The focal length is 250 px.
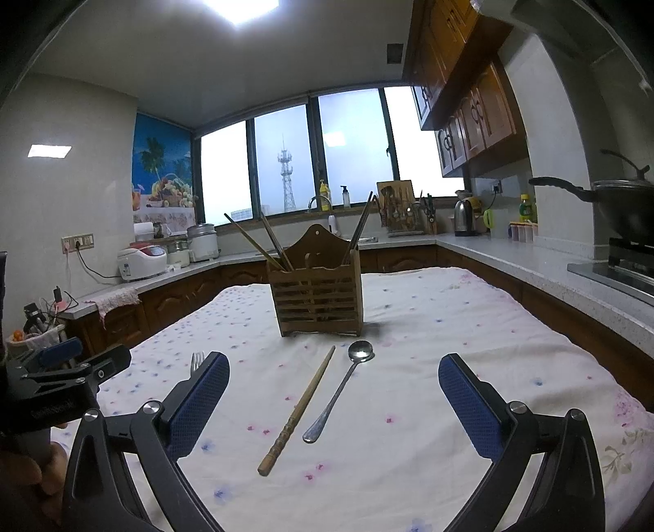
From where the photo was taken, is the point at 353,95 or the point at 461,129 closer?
the point at 461,129

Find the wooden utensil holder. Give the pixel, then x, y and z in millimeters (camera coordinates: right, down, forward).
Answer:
[317, 286], at (-23, 10, 404)

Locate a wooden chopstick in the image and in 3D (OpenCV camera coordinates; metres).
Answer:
[301,409], at (-0.032, 0.134, 0.236)

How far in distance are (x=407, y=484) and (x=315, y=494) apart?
0.068 meters

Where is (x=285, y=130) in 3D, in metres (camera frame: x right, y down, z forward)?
(-0.436, -1.416, 2.063)

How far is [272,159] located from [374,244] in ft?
4.617

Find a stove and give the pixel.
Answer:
[623, 276]

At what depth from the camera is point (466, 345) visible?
311 millimetres

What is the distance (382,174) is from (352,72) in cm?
99.0

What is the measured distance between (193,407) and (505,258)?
0.769 m

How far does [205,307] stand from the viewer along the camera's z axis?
661 mm

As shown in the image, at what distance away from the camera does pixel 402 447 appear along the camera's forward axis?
171 mm

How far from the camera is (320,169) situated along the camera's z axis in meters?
2.077

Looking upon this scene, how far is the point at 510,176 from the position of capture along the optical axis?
3.967ft

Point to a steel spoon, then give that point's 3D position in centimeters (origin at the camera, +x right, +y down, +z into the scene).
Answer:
(341, 389), at (1.1, 12.3, 26.7)

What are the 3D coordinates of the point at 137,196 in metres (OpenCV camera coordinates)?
(-1.560, -0.677, 1.500)

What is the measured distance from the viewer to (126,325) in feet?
2.780

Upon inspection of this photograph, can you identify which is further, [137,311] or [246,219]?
[246,219]

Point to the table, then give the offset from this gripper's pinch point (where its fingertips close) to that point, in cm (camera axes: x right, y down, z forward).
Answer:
(470,327), offset (22.0, 3.9, 22.6)

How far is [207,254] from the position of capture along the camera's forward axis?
1.837m

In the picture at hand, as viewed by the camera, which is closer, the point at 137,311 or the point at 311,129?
the point at 137,311

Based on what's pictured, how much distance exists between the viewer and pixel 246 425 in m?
0.214
